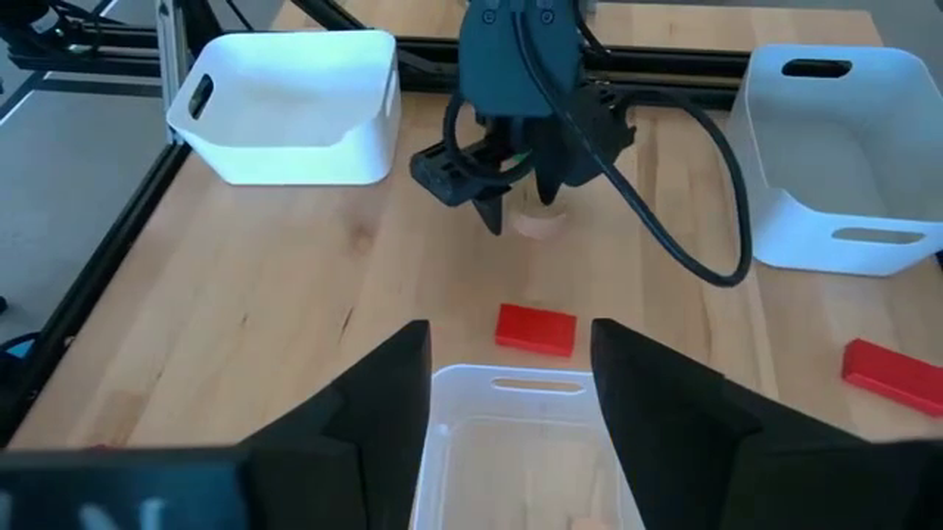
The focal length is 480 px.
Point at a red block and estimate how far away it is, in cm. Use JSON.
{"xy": [902, 377], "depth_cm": 33.5}
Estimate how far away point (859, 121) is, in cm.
45.5
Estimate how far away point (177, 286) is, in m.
0.427
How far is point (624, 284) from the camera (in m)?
0.401
